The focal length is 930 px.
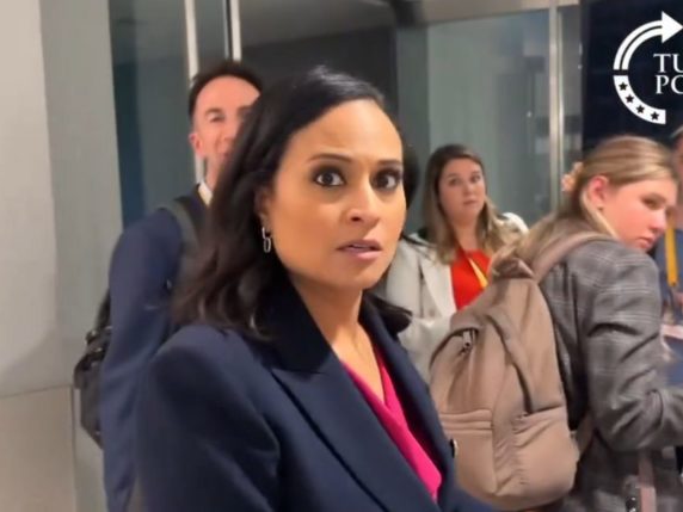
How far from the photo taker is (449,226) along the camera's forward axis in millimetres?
2979

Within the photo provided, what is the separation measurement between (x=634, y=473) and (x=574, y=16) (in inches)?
88.2

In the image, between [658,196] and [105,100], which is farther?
[105,100]

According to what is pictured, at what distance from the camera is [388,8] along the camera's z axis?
4.19 m

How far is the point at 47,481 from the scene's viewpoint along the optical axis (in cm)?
223

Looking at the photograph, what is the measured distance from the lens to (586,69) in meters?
3.27

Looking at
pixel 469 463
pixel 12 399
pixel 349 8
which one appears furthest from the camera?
pixel 349 8

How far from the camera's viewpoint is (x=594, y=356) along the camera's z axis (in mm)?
1680

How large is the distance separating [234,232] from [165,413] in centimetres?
21

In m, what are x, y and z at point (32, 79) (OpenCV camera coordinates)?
(-0.72, -0.41, 2.20)

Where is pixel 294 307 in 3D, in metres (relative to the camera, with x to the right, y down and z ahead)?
(-0.05, 0.05, 0.91)

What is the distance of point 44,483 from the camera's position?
2225 mm

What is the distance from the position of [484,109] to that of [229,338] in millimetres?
3482

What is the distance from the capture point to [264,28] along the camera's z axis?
12.4 feet

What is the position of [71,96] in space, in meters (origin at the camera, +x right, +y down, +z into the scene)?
(-0.69, -0.41, 2.41)

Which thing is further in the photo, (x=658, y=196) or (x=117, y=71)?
(x=117, y=71)

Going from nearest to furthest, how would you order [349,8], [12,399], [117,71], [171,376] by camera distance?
[171,376]
[12,399]
[117,71]
[349,8]

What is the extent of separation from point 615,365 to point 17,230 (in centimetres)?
135

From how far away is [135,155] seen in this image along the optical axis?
2.72m

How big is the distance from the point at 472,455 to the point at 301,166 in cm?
94

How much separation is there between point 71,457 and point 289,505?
1587 mm

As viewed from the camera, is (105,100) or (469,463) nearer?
(469,463)

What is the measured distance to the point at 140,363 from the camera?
157cm
